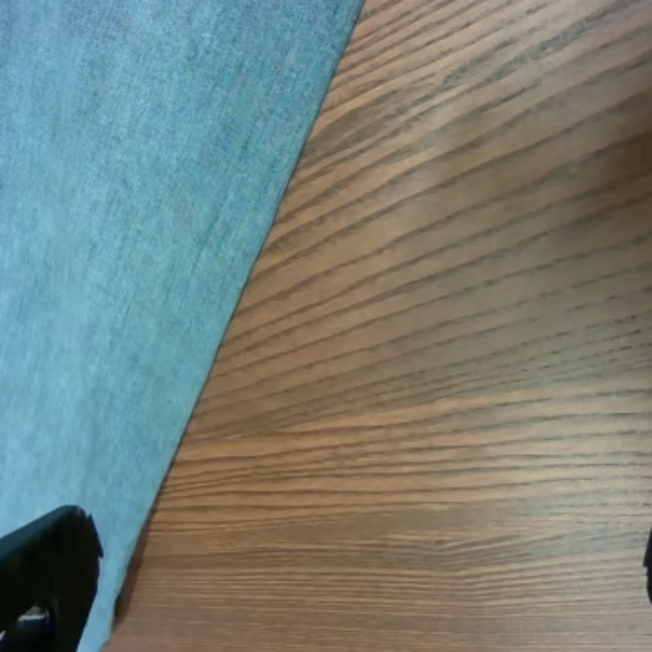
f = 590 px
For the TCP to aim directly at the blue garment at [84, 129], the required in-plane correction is 125 mm to the left and 43 mm up.
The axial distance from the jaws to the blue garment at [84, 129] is 192 mm.
